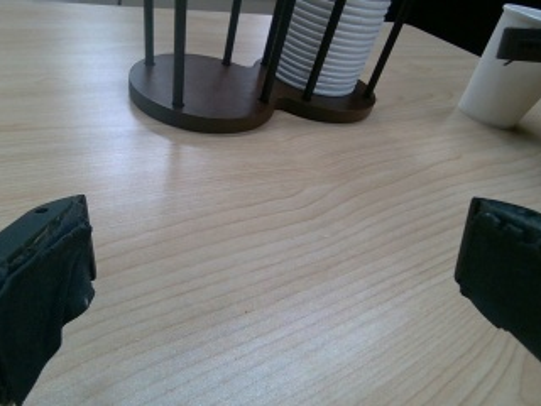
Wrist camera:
distance camera the dark wooden two-slot holder located at (x=217, y=90) around 26.1 centimeters
Say whether the single cup located at (x=508, y=71) is located less than 16 centimeters from the camera that shot this. Answer yes or no. no
The spot at (x=433, y=129) — depth? around 32.7 centimeters
Roughly how far is the single cup located at (x=508, y=71) from the dark wooden two-slot holder located at (x=217, y=90) in the actual scene? around 25.8 centimeters
How much distance separates the camera from the spot at (x=482, y=339)? around 16.2 centimeters
So how far away from us is the spot at (x=156, y=178) in this picture? around 18.9 centimeters
